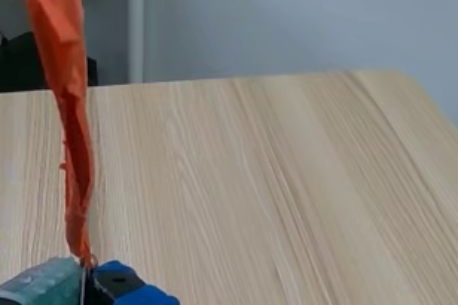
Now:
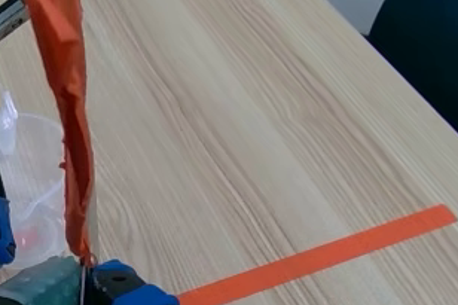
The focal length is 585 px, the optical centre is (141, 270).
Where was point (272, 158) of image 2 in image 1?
out of view
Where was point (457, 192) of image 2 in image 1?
out of view
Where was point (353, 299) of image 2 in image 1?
out of view
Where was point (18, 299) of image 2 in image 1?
on the gripper
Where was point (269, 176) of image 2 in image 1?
out of view
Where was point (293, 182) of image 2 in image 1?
out of view
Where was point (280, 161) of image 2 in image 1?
out of view
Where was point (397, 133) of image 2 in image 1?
out of view
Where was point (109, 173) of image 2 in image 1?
out of view
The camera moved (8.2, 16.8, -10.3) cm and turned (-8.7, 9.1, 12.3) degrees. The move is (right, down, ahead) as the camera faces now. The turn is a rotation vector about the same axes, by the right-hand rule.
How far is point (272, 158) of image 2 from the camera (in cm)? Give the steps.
Same point in image 1: out of view, so can't triangulate
Depth by eye ≈ 50.8 cm
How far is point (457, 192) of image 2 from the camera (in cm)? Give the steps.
Same point in image 1: out of view, so can't triangulate
Depth by eye ≈ 47.9 cm
